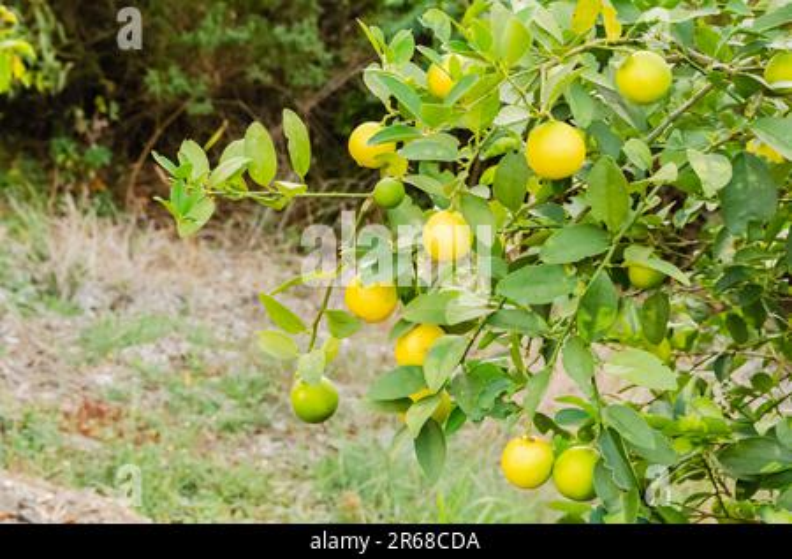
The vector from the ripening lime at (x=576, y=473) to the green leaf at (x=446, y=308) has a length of eighteen centimetres.
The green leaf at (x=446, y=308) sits one hundred thirty-five centimetres from the camera.
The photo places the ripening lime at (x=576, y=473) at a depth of one hundred forty centimetres.
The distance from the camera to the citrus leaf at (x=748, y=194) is one hundred forty centimetres.
